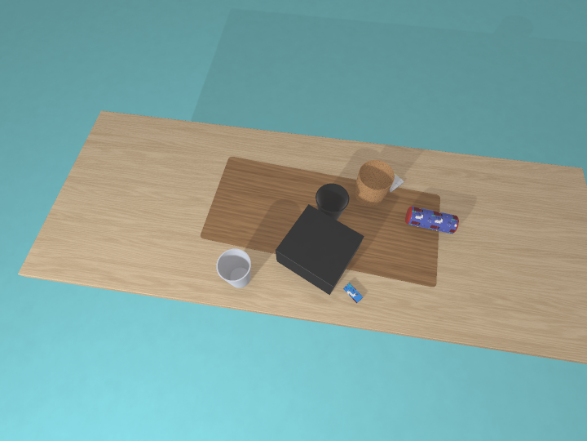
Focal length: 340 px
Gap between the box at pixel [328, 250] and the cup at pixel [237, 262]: 0.068 meters
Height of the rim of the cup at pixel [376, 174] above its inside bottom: 0.101 meters
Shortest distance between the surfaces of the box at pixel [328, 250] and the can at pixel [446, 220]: 0.154 meters
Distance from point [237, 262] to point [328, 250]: 0.245 meters
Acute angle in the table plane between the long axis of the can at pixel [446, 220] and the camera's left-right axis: 14°
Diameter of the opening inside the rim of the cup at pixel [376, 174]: 0.096 meters
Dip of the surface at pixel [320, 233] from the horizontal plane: 0°
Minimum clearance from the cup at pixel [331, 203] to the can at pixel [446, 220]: 0.179 meters
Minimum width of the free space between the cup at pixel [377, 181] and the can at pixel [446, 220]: 0.073 meters
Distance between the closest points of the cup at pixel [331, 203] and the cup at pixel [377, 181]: 0.044 meters
